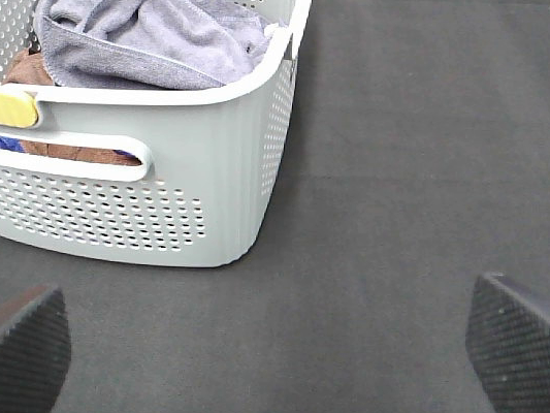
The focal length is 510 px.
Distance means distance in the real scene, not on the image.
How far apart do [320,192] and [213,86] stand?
137 millimetres

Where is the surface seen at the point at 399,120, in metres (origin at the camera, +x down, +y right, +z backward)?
(-0.089, 0.129, -0.527)

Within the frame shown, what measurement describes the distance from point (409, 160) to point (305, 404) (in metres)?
0.25

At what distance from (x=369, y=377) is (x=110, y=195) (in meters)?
0.22

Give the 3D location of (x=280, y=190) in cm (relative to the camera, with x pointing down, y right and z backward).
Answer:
(-1.5, 0.5, -46.4)

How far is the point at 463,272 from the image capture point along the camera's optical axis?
420mm

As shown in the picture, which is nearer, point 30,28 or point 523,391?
point 523,391

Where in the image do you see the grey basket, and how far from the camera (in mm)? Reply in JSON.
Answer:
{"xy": [196, 194], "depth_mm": 317}

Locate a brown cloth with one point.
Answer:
(72, 149)

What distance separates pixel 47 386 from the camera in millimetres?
111

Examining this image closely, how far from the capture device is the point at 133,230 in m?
0.36

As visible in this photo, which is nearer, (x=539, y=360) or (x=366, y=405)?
(x=539, y=360)

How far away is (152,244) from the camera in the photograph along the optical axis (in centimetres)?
37.2

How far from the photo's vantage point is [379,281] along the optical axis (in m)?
0.41

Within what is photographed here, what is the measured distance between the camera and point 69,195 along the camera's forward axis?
1.083 feet

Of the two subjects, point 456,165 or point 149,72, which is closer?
point 149,72

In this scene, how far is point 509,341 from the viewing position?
0.11 metres

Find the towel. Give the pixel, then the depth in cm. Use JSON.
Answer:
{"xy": [144, 34], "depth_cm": 50.4}

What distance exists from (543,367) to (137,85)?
1.272 feet

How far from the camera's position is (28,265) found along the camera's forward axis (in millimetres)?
407
